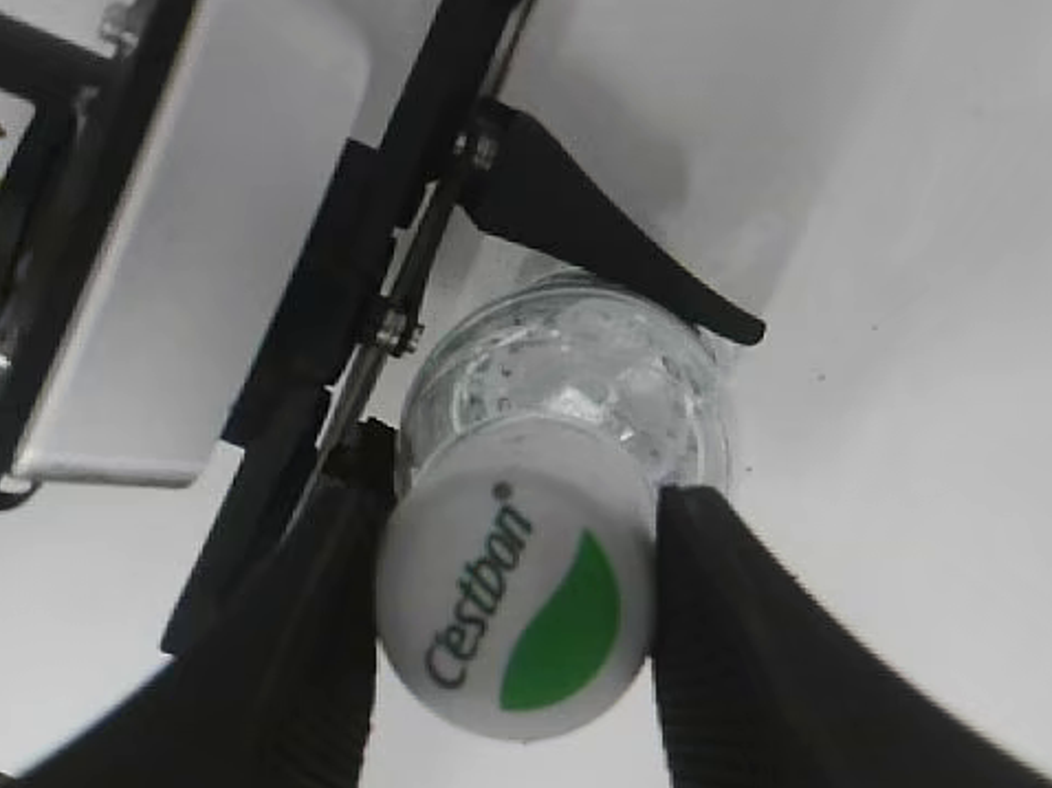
Query: Give your best guess for how wide the white cap @ <513, 593> is. I need it in inches. Tell me briefly.
Result: In reality, the white cap @ <513, 593> is 1.1 inches wide.
Query: How far away does the white cap @ <513, 593> sit from the point where this was shot? I need it in inches. Use a full sentence.
Result: The white cap @ <513, 593> lies at roughly 4.3 inches from the camera.
Query: How far off is the bottle @ <489, 553> from whoever took this picture? I need it in inches. Use a full sentence.
Result: Judging by eye, the bottle @ <489, 553> is 4.3 inches from the camera.
